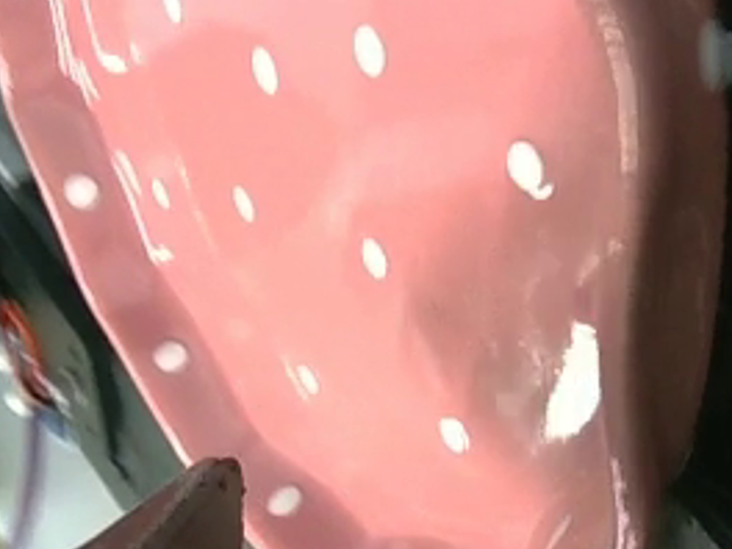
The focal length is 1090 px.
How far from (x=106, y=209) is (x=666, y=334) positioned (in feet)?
0.523

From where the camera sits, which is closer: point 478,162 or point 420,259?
point 478,162

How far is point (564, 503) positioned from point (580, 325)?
31mm

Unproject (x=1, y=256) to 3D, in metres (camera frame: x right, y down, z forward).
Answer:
(-0.132, -0.006, 0.408)

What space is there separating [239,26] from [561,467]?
0.281ft

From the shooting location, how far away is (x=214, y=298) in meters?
0.229

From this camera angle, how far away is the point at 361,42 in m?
0.148

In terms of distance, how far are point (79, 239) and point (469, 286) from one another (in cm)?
12.8

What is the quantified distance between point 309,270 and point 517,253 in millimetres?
60

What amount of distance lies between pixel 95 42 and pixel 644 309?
0.501ft

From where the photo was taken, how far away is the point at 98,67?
9.21 inches

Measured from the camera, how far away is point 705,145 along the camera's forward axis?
109 mm

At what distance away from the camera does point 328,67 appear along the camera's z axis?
6.21 inches

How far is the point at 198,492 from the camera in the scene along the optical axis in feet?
0.433

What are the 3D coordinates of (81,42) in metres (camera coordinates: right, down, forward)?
(-0.059, -0.048, 0.235)

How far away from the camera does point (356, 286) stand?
176mm

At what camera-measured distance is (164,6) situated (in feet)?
0.648

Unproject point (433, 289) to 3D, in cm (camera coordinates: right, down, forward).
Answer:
(1.0, 0.2, 15.5)

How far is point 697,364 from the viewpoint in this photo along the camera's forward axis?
0.122m
